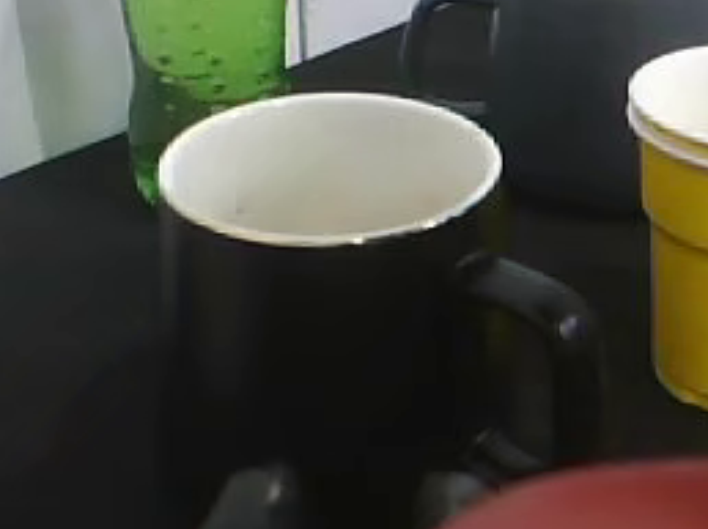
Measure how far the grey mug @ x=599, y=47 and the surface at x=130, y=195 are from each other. 6.9 inches
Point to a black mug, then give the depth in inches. x=325, y=308, 11.3 inches
